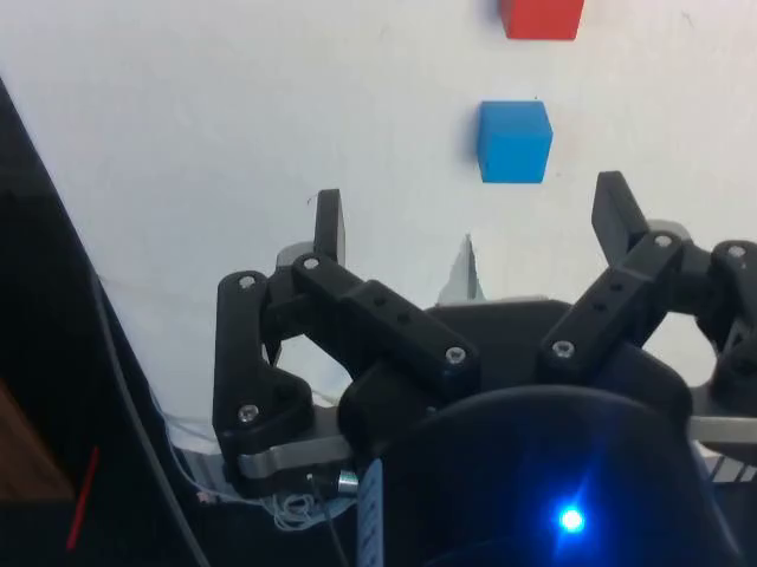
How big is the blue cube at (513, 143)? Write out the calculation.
True span ≈ 6.8 cm
Opposite edges: (513, 100), (513, 183)
Span in the image = 183 − 100 = 83 px
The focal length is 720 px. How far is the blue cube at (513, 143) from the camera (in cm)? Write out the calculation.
Distance = focal length × true span ÷ span in the image = 720 × 6.8 ÷ 83 = 59.0 cm
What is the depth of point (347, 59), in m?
0.566
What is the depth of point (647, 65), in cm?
57.2
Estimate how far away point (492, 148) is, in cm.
56.5
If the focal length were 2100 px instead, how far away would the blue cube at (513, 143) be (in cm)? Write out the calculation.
Distance = focal length × true span ÷ span in the image = 2100 × 6.8 ÷ 83 = 172.0 cm
